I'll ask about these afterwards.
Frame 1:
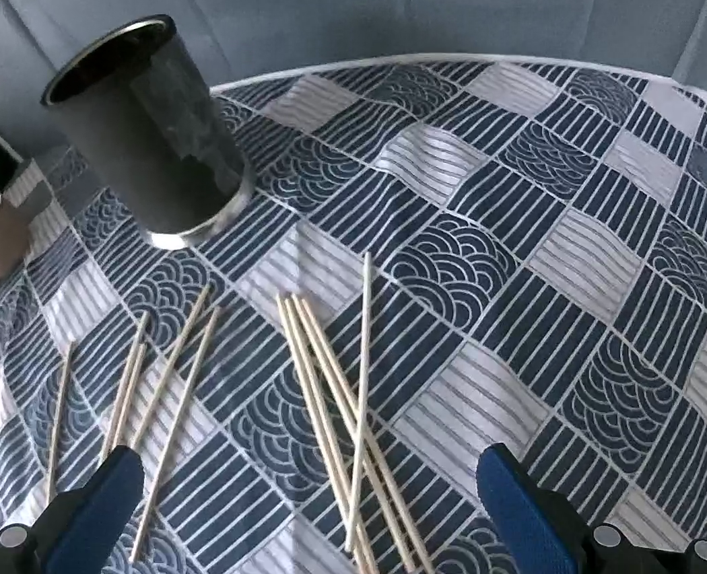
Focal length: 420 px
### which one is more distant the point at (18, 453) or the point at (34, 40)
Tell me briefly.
The point at (34, 40), it's more distant.

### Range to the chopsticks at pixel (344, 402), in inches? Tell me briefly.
Depth: 9.6 inches.

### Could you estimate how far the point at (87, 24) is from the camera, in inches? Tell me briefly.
About 12.5 inches from the camera.

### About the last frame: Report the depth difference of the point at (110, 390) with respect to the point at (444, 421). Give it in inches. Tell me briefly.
Around 1.4 inches, I think.

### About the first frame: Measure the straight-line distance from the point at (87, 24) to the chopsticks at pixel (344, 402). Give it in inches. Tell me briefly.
Somewhere around 18.4 inches.

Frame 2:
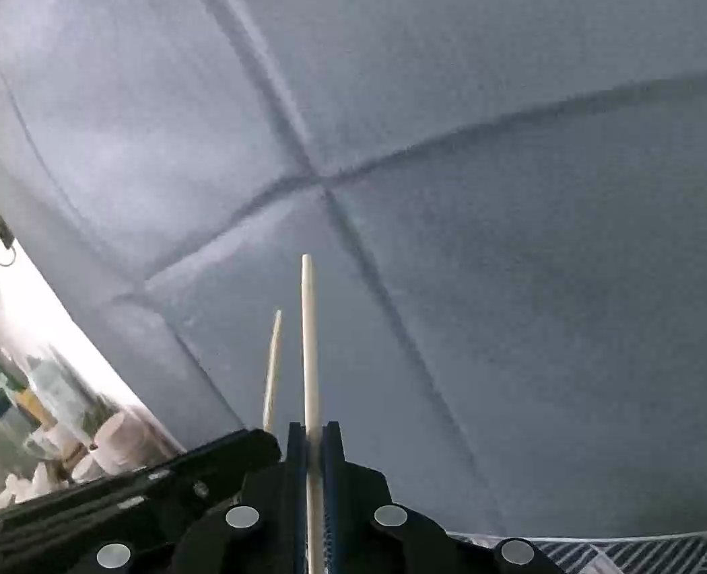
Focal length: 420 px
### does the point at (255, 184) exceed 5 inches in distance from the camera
Yes

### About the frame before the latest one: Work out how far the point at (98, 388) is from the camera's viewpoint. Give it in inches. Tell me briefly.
10.7 inches, roughly.

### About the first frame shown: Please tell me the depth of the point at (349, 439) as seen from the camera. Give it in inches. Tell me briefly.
Depth: 9.3 inches.

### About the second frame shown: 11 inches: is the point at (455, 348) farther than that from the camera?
No

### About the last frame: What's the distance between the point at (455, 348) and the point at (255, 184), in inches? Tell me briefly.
~4.8 inches

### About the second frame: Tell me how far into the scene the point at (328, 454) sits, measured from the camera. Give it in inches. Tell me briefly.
The depth is 3.9 inches.

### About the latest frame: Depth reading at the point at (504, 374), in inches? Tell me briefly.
7.4 inches or so.

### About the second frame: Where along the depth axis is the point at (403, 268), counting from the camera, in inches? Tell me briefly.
7.0 inches from the camera.

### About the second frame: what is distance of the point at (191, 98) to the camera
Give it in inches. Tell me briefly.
Close to 6.7 inches.

